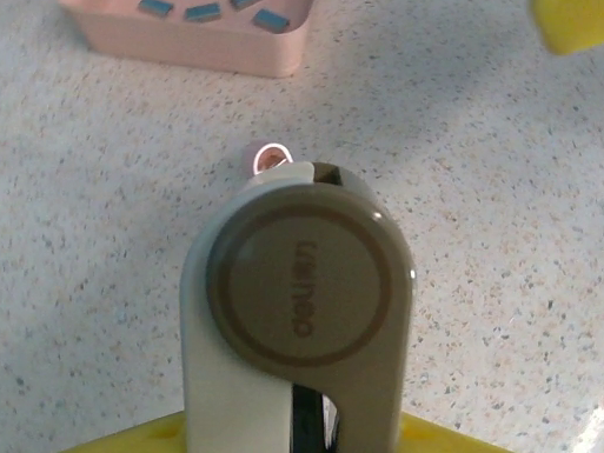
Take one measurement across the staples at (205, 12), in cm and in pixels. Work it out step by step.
Physical size ≈ 2.8 cm
Opposite edges: (185, 17), (221, 10)
Size in pixels = √((221 - 185)² + (17 - 10)²) = 37 px
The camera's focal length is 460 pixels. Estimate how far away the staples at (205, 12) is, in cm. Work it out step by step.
Depth = focal length × physical size / size in pixels = 460 × 2.8 / 37 = 34.8 cm
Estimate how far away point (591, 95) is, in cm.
31.5
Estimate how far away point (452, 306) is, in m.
0.261
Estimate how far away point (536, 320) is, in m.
0.255
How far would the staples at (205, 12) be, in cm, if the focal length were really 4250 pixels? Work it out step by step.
Depth = focal length × physical size / size in pixels = 4250 × 2.8 / 37 = 321.6 cm
